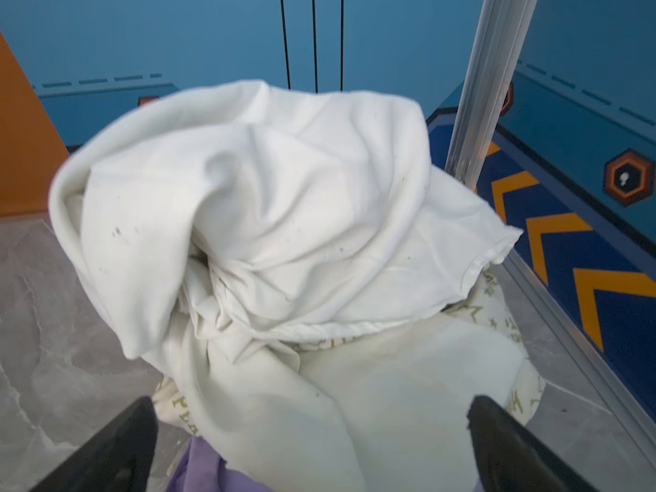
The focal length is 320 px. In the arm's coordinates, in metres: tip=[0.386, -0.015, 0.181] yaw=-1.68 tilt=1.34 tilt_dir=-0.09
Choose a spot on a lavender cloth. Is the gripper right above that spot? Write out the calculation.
Lavender cloth: pixel (203, 490)
Where the gripper would land: (318, 485)
Error right in the image: about -0.071 m
Error up in the image: about 0.011 m
Image right, in the arm's axes = (cos(yaw), sin(yaw)) = (cos(-1.68), sin(-1.68)) = (-0.109, -0.994)
Image up, in the arm's axes = (-sin(yaw), cos(yaw)) = (0.994, -0.109)
Move = error right * image right + error up * image up = -0.071 * (-0.109, -0.994) + 0.011 * (0.994, -0.109) = (0.019, 0.069) m
New position = tip + move = (0.386, -0.015) + (0.019, 0.069) = (0.405, 0.054) m
Distance to move = sqrt(0.019^2 + 0.069^2) = 0.072 m
Lined up (within 0.02 m)? 0.072 >= 0.02, so no
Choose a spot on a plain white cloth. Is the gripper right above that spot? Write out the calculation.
Plain white cloth: pixel (262, 213)
Where the gripper would land: (318, 485)
Error right in the image: about -0.026 m
Error up in the image: about 0.098 m
Image right, in the arm's axes = (cos(yaw), sin(yaw)) = (cos(-1.68), sin(-1.68)) = (-0.109, -0.994)
Image up, in the arm's axes = (-sin(yaw), cos(yaw)) = (0.994, -0.109)
Move = error right * image right + error up * image up = -0.026 * (-0.109, -0.994) + 0.098 * (0.994, -0.109) = (0.100, 0.015) m
New position = tip + move = (0.386, -0.015) + (0.100, 0.015) = (0.486, 0.000) m
Distance to move = sqrt(0.100^2 + 0.015^2) = 0.101 m
Lined up (within 0.02 m)? 0.101 >= 0.02, so no
